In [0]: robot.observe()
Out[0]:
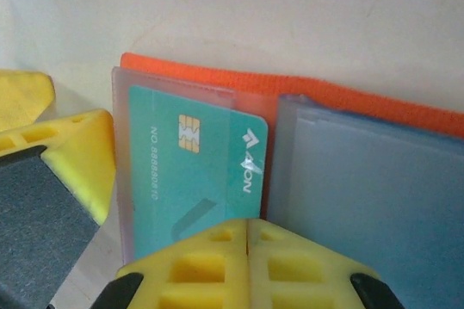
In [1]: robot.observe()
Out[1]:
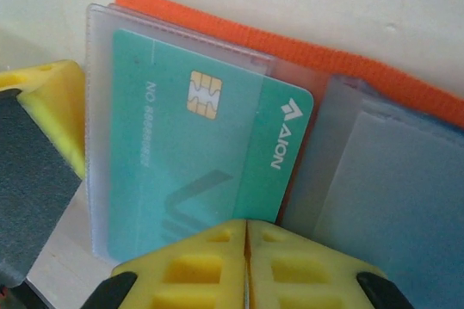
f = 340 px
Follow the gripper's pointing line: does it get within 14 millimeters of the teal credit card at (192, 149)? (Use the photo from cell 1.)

Nope.

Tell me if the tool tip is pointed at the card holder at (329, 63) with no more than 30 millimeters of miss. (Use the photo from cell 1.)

Nope.

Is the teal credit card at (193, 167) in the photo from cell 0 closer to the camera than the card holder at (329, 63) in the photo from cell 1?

Nope.

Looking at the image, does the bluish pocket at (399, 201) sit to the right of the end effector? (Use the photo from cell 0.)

Yep.

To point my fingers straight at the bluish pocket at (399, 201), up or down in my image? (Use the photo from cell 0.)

Up.

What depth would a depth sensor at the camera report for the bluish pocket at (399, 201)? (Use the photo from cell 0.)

77 millimeters.

